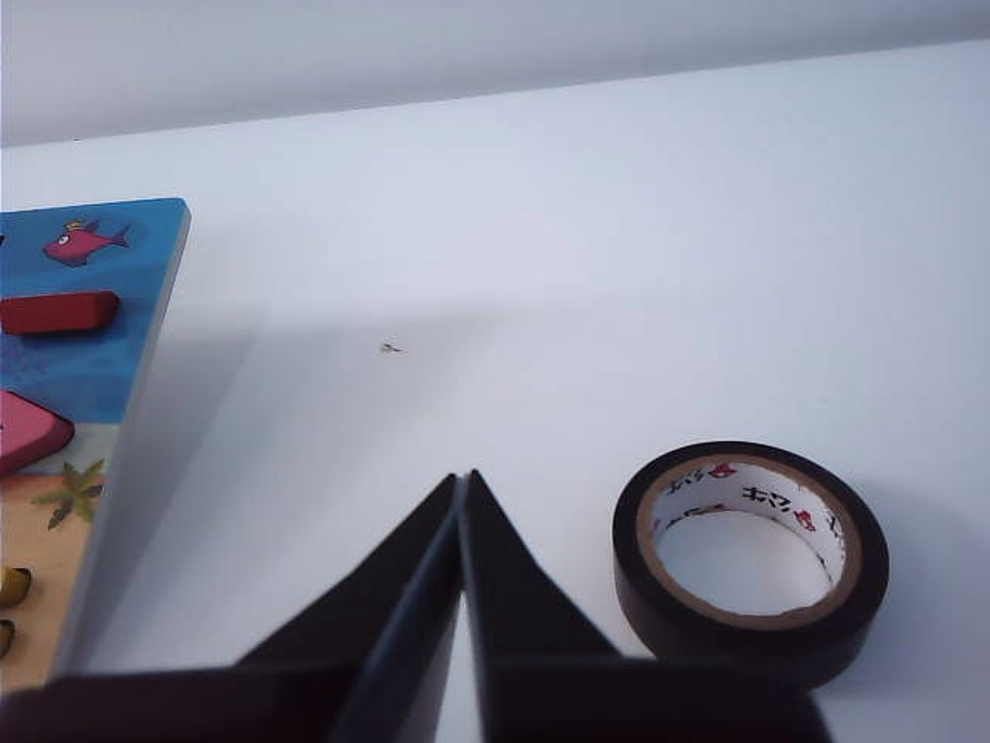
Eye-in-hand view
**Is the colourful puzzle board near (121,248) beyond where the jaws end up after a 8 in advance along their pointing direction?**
Nope

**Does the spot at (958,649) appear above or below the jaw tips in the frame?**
Below

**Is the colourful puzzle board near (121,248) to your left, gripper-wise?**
Yep

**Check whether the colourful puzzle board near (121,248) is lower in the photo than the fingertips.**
Nope

